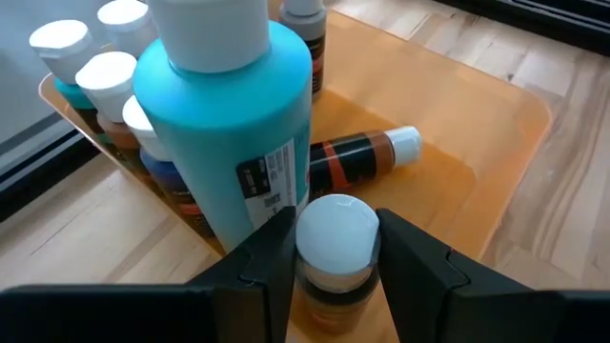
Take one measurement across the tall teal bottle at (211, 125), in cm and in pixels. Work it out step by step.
True span ≈ 4.2 cm
Endpoints: (152, 125), (309, 125)
Apparent span = 309 - 152 = 157 px
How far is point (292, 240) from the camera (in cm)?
9.0
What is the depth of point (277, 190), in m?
0.098
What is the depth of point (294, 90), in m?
0.078
